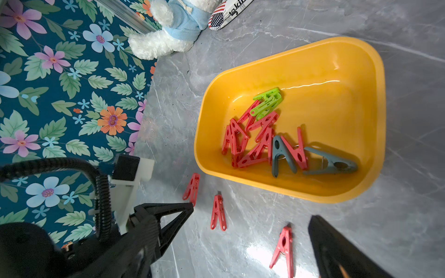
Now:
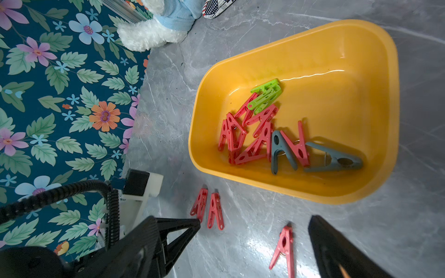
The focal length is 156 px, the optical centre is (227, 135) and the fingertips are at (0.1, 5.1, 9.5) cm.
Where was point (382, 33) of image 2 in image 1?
[370, 50]
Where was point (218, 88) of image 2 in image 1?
[223, 95]
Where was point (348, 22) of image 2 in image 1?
[341, 39]
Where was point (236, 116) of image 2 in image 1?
[239, 122]
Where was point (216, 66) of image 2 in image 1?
[221, 75]
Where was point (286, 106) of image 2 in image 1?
[286, 113]
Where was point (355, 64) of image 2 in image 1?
[348, 76]
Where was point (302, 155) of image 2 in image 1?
[301, 159]
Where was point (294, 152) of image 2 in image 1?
[294, 156]
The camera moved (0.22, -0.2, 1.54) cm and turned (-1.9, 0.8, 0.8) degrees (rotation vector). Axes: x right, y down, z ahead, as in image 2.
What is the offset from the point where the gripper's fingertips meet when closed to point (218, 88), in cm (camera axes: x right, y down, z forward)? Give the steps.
Match in image 1: (223, 95)
Lens distortion: small
With the camera's turn undone = (223, 95) rotated by (1.9, -0.8, -0.8) degrees = (220, 89)
Parallax in x = 220 - 218 = 2 px, too small to triangulate
Depth ≈ 28.5 cm
Right of the camera ≈ -1.7 cm
Down from the camera ≈ -8.1 cm
From the fingertips = (right, down, depth) - fingertips = (-1.7, -8.1, 28.5) - (0.1, 5.1, 9.5) = (-1.8, -13.2, 19.0) cm
If I closed now, would that point be between the fingertips? no
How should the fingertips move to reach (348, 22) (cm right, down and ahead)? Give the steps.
Match in image 1: (341, 39)
Lens distortion: small
With the camera's turn undone = (341, 39) rotated by (1.9, -0.8, -0.8) degrees = (339, 31)
Parallax in x = 339 - 348 = -9 px, too small to triangulate
Depth ≈ 14.8 cm
Right of the camera ≈ 11.5 cm
Down from the camera ≈ -10.1 cm
From the fingertips = (right, down, depth) - fingertips = (11.5, -10.1, 14.8) - (0.1, 5.1, 9.5) = (11.4, -15.2, 5.3) cm
If I closed now, would that point be between the fingertips? no
